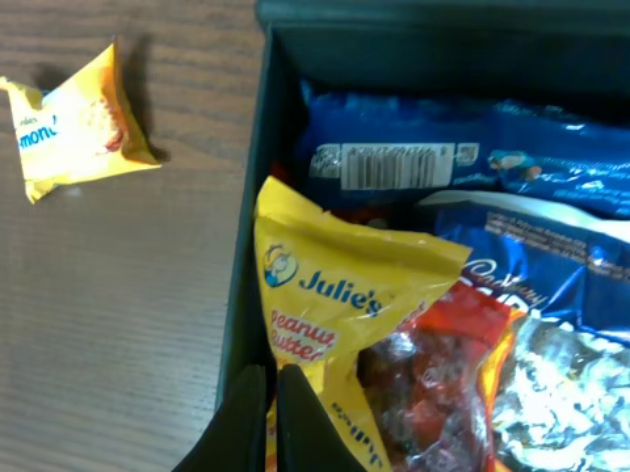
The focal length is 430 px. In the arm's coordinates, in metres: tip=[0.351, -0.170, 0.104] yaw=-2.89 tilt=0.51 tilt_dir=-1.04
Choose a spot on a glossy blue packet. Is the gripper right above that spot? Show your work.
Glossy blue packet: at (593, 282)
Where the gripper would land: (301, 313)
Gap right in the image: about 0.099 m
Gap up in the image: about 0.021 m
Image right, in the arm's axes = (cos(yaw), sin(yaw)) = (cos(-2.89), sin(-2.89)) = (-0.969, -0.249)
Image up, in the arm's axes = (-sin(yaw), cos(yaw)) = (0.249, -0.969)
Move = gap right * image right + gap up * image up = 0.099 * (-0.969, -0.249) + 0.021 * (0.249, -0.969) = (-0.091, -0.045) m
New position = tip + move = (0.351, -0.170) + (-0.091, -0.045) = (0.260, -0.215) m
Length of the move = sqrt((-0.091)^2 + (-0.045)^2) = 0.102 m
Lined up (within 0.02 m)? 0.102 >= 0.02, so no
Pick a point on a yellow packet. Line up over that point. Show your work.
Yellow packet: at (83, 144)
Where the gripper would land: (301, 313)
Gap right in the image: about -0.102 m
Gap up in the image: about 0.079 m
Image right, in the arm's axes = (cos(yaw), sin(yaw)) = (cos(-2.89), sin(-2.89)) = (-0.969, -0.249)
Image up, in the arm's axes = (-sin(yaw), cos(yaw)) = (0.249, -0.969)
Move = gap right * image right + gap up * image up = -0.102 * (-0.969, -0.249) + 0.079 * (0.249, -0.969) = (0.119, -0.051) m
New position = tip + move = (0.351, -0.170) + (0.119, -0.051) = (0.470, -0.221) m
Length of the move = sqrt(0.119^2 + (-0.051)^2) = 0.129 m
Lined up to begin with (within 0.02 m)? 0.129 >= 0.02, so no
